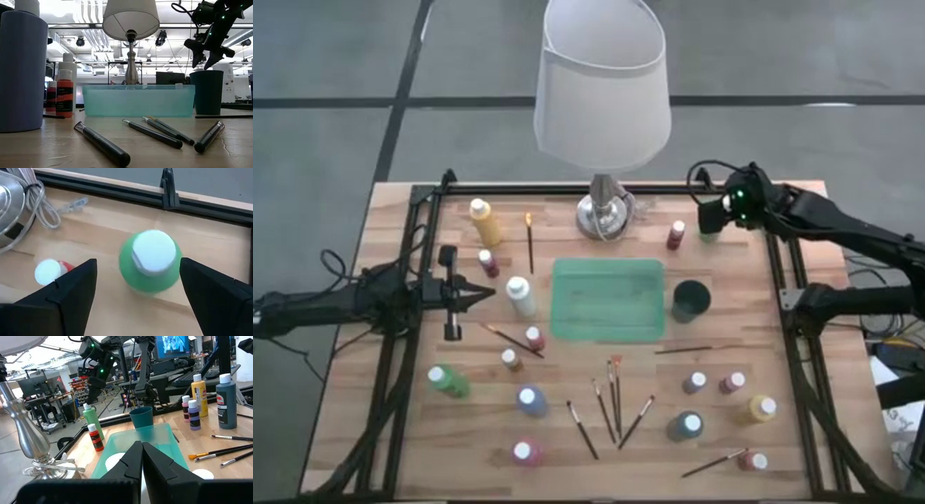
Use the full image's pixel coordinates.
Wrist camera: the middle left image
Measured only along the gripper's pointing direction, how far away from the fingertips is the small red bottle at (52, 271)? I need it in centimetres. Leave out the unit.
5.5
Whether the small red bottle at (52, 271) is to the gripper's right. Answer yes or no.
no
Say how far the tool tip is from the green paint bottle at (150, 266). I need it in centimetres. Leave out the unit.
0.5
